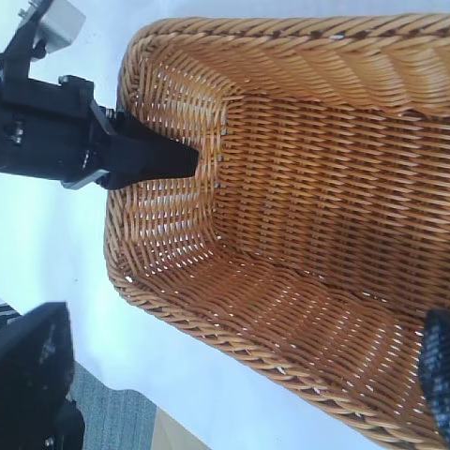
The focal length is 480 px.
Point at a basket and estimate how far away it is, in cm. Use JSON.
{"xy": [337, 187], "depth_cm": 31.4}
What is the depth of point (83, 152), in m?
0.30
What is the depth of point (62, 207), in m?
0.51
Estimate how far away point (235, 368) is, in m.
0.38
